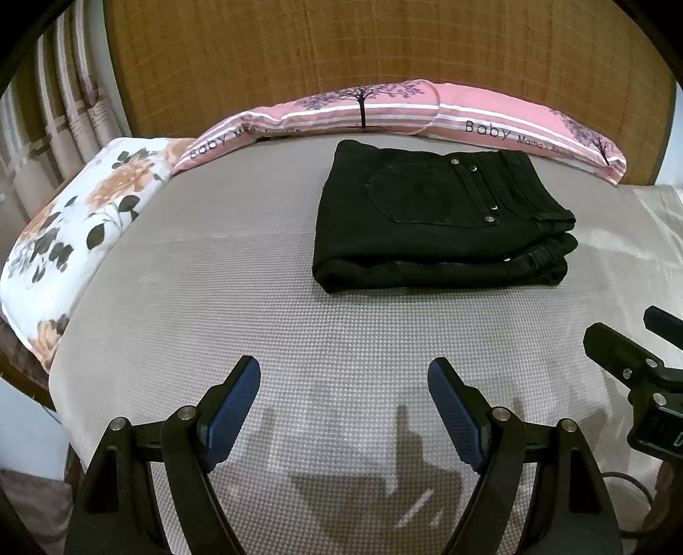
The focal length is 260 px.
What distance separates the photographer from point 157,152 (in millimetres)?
447

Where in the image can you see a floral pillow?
(77, 222)

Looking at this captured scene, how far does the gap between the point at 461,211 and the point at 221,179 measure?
0.38 m

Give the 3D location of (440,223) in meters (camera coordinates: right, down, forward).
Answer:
(0.089, -0.059, 0.223)

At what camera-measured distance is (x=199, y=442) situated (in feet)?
0.20

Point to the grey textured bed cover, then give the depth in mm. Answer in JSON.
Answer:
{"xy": [256, 308], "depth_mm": 217}

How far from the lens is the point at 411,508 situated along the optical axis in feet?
0.37

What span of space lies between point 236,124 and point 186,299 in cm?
39.8

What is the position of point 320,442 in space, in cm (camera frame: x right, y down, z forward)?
(-1.4, 9.6, 14.6)

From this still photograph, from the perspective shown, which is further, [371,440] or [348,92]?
[348,92]

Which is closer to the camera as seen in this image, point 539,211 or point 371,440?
point 371,440

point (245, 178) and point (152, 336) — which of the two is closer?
point (152, 336)

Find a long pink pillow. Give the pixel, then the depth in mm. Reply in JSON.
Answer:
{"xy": [384, 111], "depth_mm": 391}

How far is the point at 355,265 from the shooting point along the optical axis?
196 millimetres

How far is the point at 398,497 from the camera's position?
119 mm

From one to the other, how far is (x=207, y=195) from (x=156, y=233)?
0.10 m

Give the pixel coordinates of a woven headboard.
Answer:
(384,43)

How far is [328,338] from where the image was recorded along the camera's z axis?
194 millimetres

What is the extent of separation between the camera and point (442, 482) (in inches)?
4.76

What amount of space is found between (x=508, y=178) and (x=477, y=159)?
0.05 meters

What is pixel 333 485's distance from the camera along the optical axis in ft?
0.42
